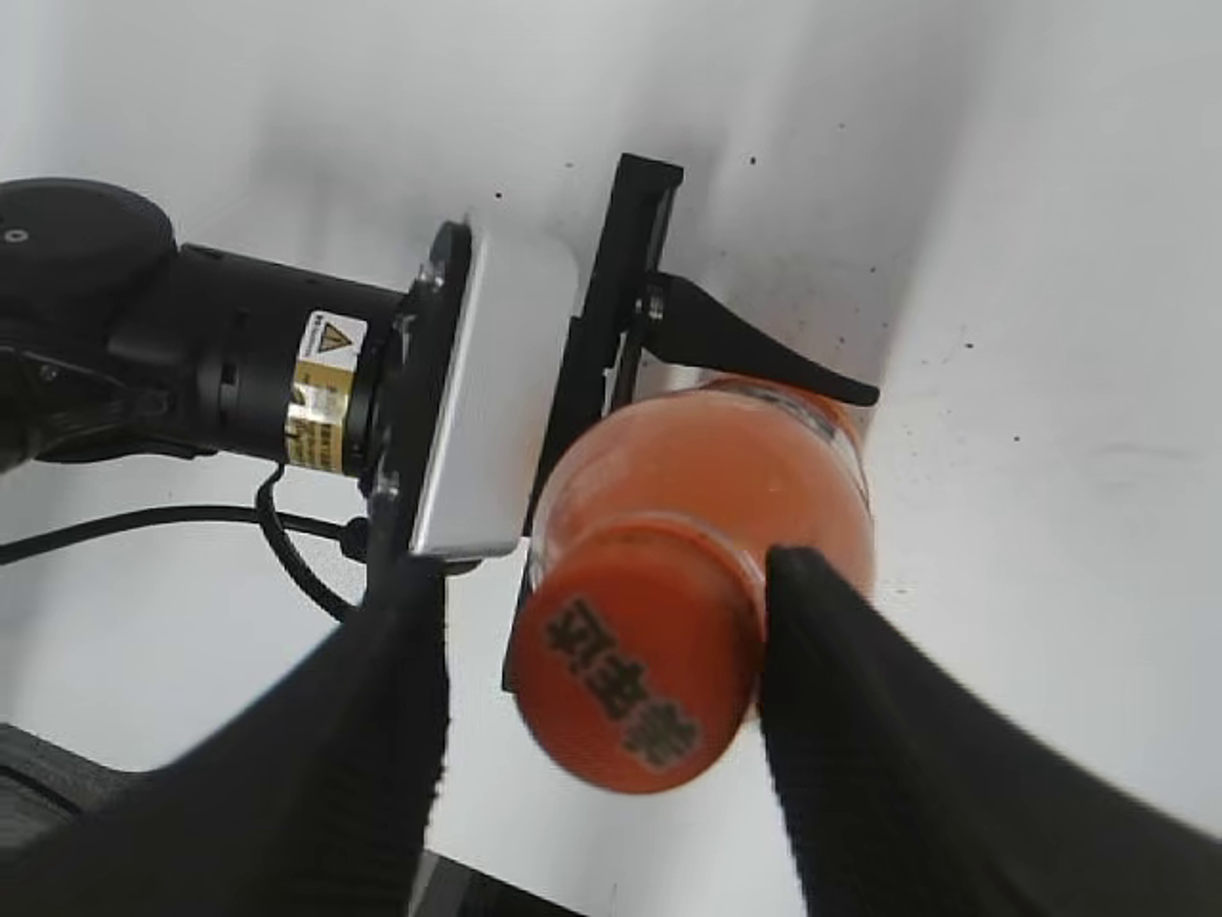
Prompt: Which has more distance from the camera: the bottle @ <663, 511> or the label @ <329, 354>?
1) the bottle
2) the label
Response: 2) the label

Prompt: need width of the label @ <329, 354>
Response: 0.014 metres

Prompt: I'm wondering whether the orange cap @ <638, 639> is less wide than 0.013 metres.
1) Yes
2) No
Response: 2) No

